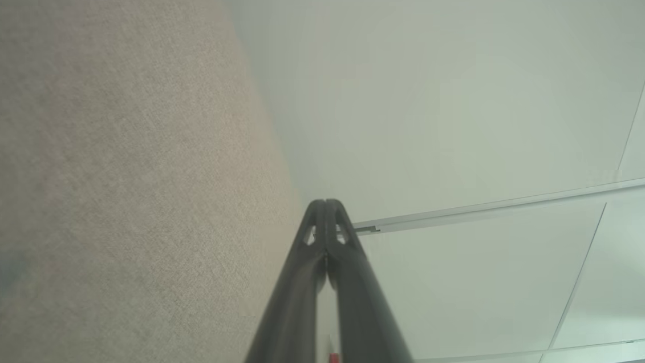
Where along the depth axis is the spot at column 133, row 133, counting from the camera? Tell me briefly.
7.2 inches.
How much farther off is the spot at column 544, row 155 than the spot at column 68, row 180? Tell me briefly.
Roughly 12.5 inches.
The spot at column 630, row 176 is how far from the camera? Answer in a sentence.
The depth is 18.6 inches.
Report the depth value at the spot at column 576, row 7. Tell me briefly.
Around 13.9 inches.
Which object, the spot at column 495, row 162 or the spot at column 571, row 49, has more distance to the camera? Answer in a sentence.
It would be the spot at column 495, row 162.
